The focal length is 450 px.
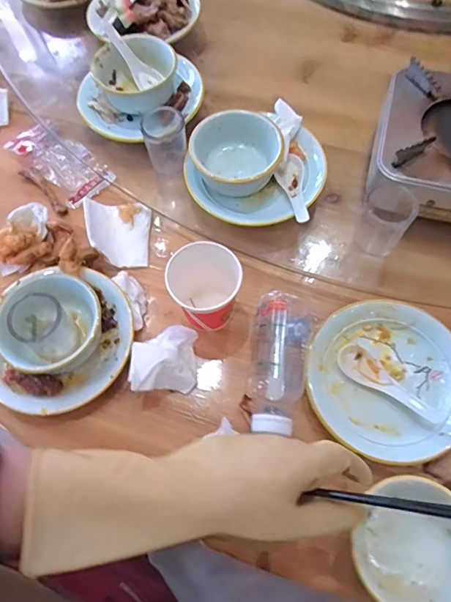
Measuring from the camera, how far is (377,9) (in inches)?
31.49

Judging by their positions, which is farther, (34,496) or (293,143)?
(293,143)

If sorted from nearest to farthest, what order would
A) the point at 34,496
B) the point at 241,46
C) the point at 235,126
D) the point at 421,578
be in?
the point at 34,496
the point at 421,578
the point at 235,126
the point at 241,46

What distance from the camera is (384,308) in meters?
0.504

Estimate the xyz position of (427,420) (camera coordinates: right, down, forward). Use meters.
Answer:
(0.207, 0.123, 0.458)

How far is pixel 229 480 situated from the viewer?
31.4cm

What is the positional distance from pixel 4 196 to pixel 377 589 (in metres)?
0.608

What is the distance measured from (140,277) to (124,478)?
0.286 meters

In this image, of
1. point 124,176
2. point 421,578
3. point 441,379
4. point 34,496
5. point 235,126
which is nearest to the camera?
point 34,496

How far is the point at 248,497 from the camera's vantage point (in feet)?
1.022

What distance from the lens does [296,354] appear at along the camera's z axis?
499 mm

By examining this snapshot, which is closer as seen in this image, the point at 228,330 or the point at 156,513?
the point at 156,513

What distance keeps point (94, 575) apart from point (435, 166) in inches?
20.71

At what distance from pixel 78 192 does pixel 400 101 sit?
0.420 m

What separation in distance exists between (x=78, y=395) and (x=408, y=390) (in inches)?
13.81

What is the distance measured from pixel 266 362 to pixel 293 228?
198 mm

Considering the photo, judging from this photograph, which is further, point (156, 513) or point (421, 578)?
point (421, 578)

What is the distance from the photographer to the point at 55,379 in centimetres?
48.9

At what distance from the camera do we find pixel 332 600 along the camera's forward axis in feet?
3.338

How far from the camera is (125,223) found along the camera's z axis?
0.574 m

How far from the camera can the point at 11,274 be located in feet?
1.816

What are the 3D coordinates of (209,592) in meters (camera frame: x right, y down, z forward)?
(-0.038, 0.677, 1.038)

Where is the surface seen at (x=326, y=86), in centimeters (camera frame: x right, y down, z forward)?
(15.4, -32.7, 68.1)
